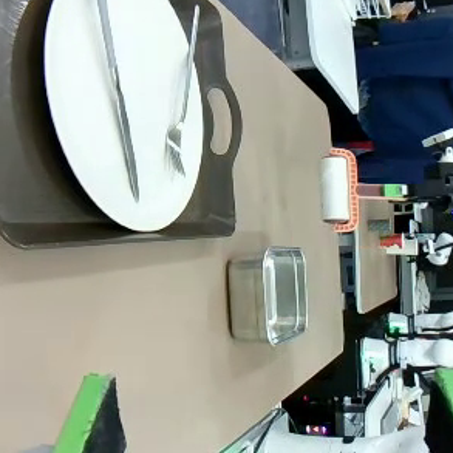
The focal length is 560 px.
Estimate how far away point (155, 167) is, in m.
0.532
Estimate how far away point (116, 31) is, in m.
0.472
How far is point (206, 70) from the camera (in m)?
0.637
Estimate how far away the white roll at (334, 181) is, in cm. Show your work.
Real size ~ 10.3 cm
Edge pixels: (334, 156), (336, 221)
Size in pixels = sqrt((336 - 334)**2 + (221 - 156)**2) = 65 px
Distance = focal length * real size / size in pixels = 560 * 10.3 / 65 = 88.7 cm
